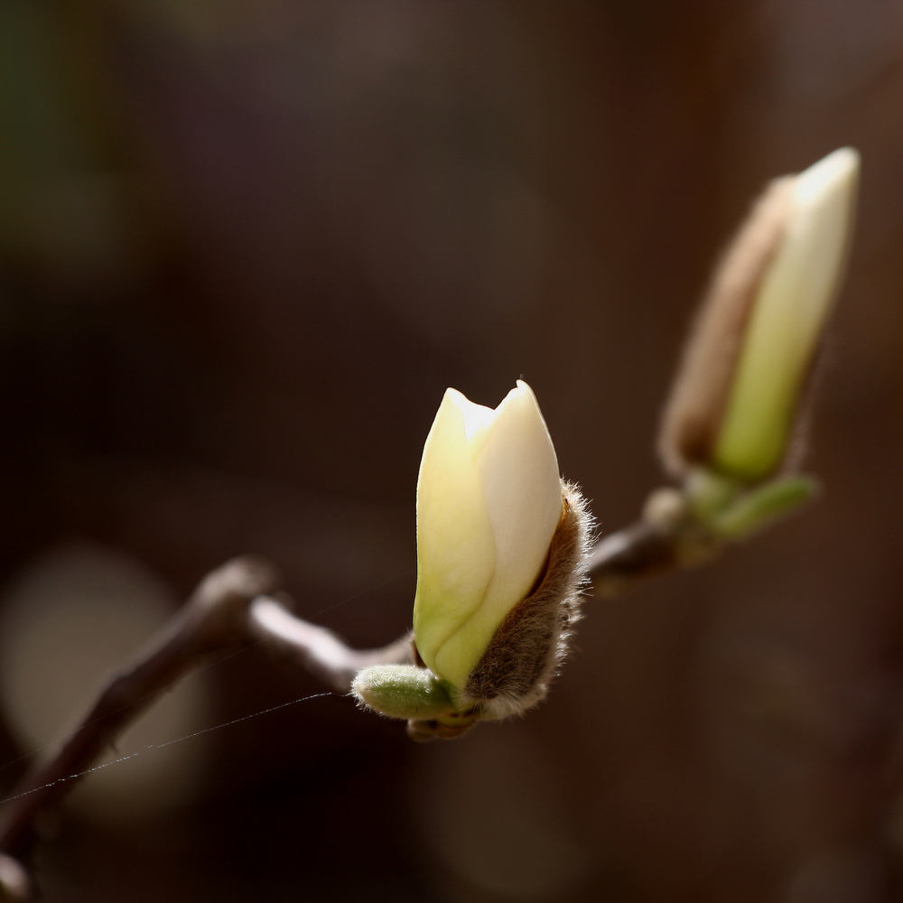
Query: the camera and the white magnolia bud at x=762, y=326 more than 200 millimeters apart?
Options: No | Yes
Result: No
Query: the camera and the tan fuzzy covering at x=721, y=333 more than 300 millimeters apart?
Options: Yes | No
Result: No
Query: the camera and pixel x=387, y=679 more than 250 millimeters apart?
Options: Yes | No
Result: No
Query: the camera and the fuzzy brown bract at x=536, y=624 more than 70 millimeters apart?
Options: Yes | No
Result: Yes
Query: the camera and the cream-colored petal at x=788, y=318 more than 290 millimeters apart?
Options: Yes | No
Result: No
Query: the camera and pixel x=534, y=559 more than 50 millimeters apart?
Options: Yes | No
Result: Yes
